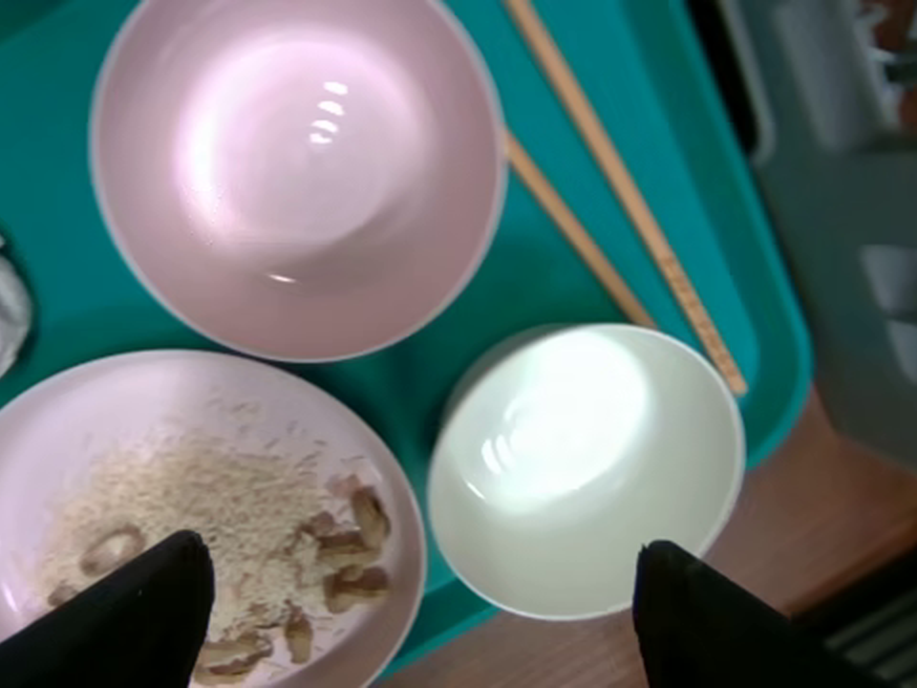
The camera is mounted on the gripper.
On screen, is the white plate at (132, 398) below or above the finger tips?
In the photo, the white plate at (132, 398) is above the finger tips.
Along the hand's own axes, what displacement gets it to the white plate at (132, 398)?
The hand-frame displacement from the fingertips to the white plate at (132, 398) is 11.0cm left, 4.9cm down and 13.0cm forward.
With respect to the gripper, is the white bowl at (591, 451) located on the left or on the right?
right
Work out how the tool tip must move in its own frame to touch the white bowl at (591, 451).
The hand-frame displacement from the fingertips to the white bowl at (591, 451) is 7.3cm right, 8.9cm down and 15.3cm forward.
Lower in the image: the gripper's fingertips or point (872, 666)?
Point (872, 666) is lower in the image.
